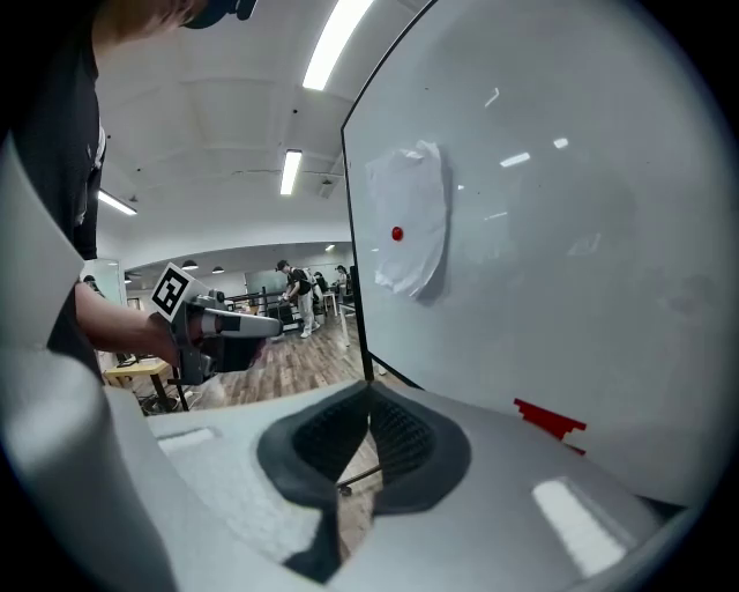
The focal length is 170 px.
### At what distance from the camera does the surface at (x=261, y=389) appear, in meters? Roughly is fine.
The distance from the camera to the surface at (x=261, y=389) is 1.73 m.

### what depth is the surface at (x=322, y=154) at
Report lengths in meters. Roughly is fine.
Looking through the camera, the surface at (x=322, y=154) is about 2.85 m away.

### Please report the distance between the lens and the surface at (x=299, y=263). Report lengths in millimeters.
The surface at (x=299, y=263) appears at a camera distance of 4979 mm.

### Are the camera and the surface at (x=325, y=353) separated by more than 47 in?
yes

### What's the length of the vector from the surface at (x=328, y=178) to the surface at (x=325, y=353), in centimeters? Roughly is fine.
distance from the surface at (x=328, y=178) to the surface at (x=325, y=353) is roughly 369 cm

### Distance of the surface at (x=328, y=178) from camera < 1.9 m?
no

